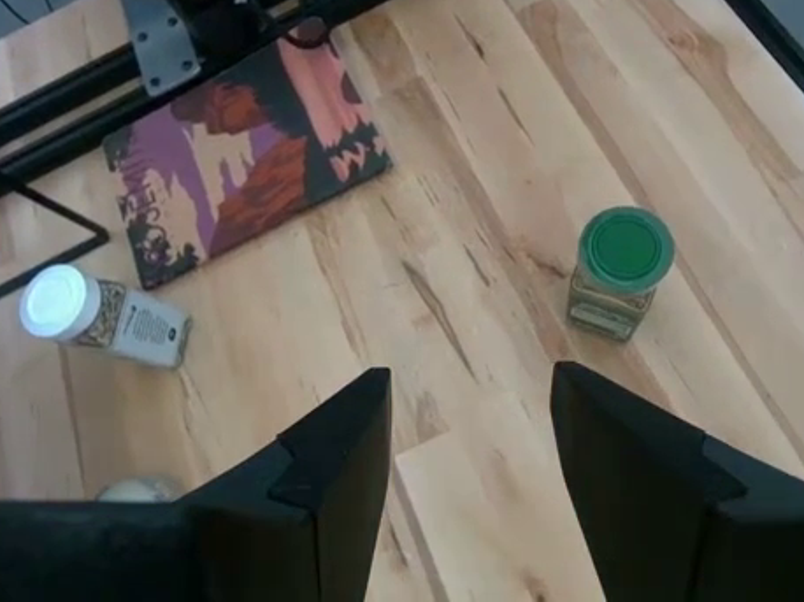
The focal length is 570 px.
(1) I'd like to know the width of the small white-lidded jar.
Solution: around 4.2cm
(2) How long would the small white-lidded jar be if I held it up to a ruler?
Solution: around 10.7cm
